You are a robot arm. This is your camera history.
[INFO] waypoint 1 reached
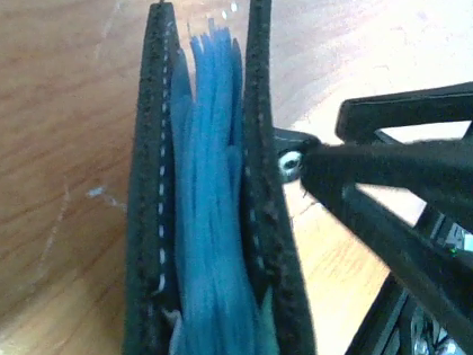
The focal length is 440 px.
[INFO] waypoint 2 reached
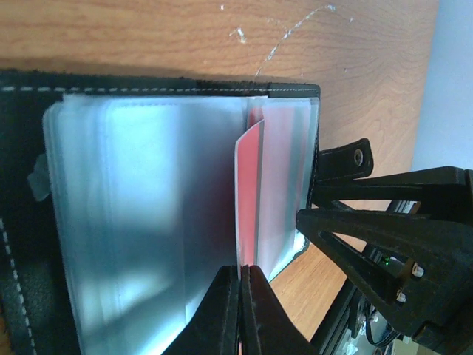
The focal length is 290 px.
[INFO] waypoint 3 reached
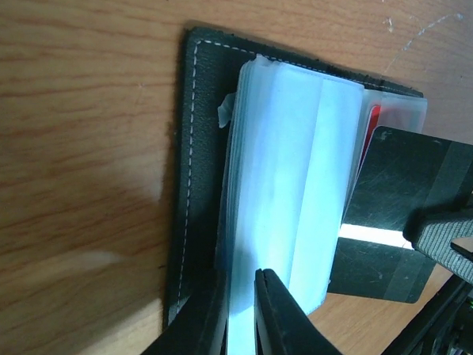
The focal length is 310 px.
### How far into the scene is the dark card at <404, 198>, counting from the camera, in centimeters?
13.9 cm

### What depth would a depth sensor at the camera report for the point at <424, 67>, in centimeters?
17.7 cm

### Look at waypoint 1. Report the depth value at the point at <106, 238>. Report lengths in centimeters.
11.7 cm

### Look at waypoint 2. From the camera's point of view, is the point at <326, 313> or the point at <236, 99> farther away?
The point at <326, 313>

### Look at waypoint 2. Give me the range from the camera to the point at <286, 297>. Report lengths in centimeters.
19.1 cm

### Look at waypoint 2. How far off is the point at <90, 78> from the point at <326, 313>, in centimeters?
31.5 cm

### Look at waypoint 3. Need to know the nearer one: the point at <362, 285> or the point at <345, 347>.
The point at <362, 285>

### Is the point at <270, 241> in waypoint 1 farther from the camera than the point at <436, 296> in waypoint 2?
No

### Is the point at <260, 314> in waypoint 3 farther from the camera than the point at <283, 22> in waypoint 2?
No

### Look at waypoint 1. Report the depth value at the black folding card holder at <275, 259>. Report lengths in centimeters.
6.1 cm

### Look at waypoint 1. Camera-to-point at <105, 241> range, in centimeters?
11.6 cm

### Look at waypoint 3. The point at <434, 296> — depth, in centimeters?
35.0 cm

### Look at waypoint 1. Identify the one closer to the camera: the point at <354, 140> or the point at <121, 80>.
The point at <121, 80>

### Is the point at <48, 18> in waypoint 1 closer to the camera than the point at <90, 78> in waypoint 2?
No

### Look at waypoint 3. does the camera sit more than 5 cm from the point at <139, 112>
Yes

